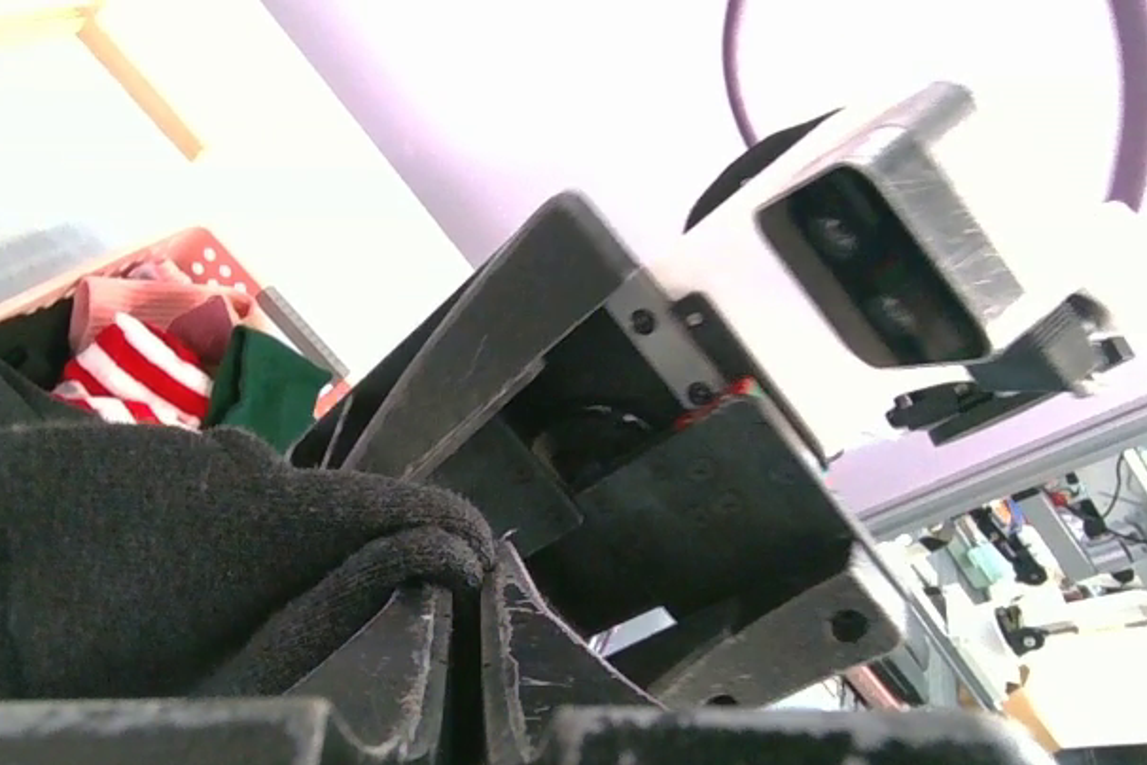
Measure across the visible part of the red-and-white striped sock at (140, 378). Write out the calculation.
Real size ≈ 7.4 cm
Edge pixels: (81, 350), (207, 410)
Apparent size = √((207 - 81)² + (410 - 350)²) = 140 px
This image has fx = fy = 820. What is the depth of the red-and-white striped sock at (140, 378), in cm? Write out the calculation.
Depth = focal length × real size / apparent size = 820 × 7.4 / 140 = 43.3 cm
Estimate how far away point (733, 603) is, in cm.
17.9
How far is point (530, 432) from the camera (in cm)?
19.3
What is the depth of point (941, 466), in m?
0.847
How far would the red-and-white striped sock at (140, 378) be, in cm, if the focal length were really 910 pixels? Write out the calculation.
Depth = focal length × real size / apparent size = 910 × 7.4 / 140 = 48.1 cm
